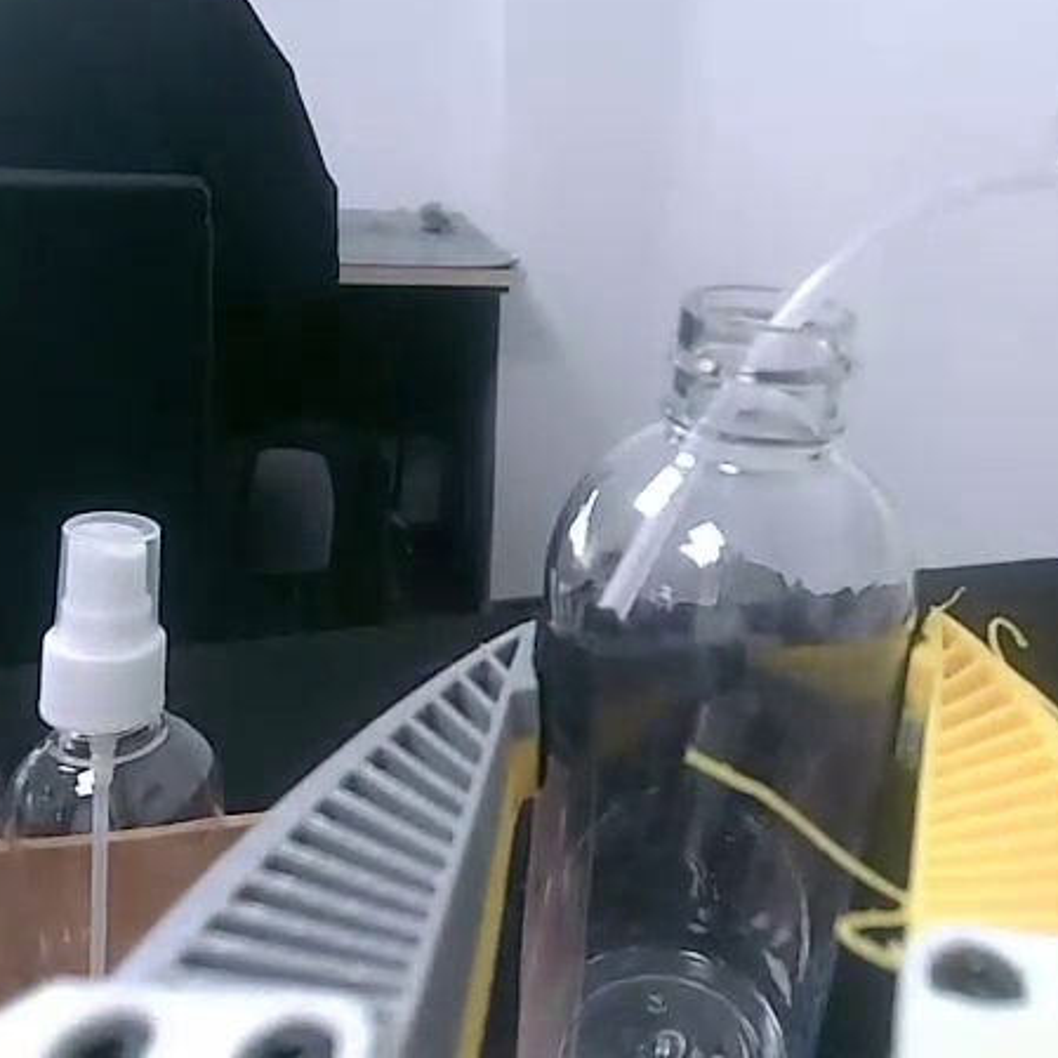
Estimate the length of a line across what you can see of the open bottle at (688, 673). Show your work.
True size ≈ 4.1 cm
Edges: (535, 667), (900, 683)
Size in pixels = sqrt((900 - 535)^2 + (683 - 667)^2) = 365 px
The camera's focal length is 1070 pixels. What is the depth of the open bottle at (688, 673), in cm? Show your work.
Distance = focal length * true size / size in pixels = 1070 * 4.1 / 365 = 12.0 cm
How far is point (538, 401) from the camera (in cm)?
188.7
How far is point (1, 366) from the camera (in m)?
0.63
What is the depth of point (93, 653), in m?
0.21
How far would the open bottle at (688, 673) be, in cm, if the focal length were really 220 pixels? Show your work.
Distance = focal length * true size / size in pixels = 220 * 4.1 / 365 = 2.5 cm
